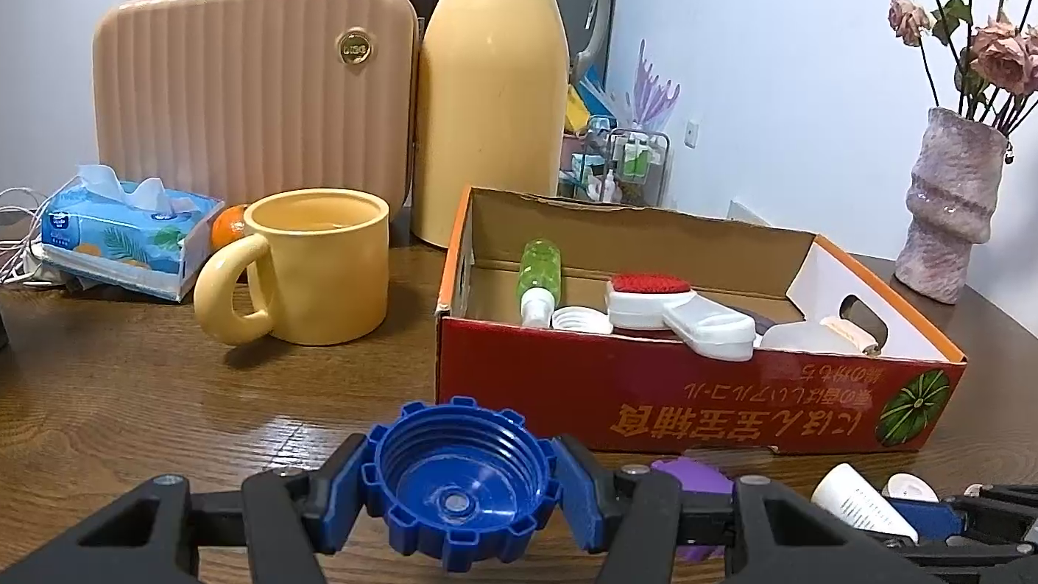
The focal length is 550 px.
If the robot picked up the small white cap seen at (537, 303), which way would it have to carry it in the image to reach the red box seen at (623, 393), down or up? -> Down.
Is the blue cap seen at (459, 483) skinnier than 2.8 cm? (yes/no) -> No.
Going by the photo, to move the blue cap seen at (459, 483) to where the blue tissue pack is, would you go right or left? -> Left.
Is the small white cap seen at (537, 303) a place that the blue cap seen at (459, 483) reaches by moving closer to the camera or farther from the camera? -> Farther.
